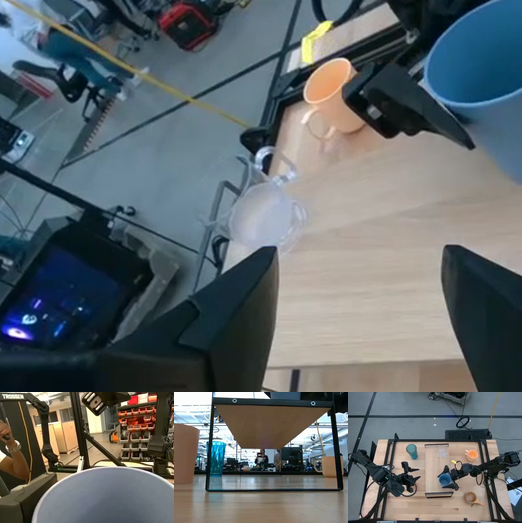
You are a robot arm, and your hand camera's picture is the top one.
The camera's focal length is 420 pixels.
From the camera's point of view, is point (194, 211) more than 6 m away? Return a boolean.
false
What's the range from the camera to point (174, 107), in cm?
364.8 cm
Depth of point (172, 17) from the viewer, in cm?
393.9 cm
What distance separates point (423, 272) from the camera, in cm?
29.2 cm
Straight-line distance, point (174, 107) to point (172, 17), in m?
0.934 m
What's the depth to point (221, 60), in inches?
140.7 in
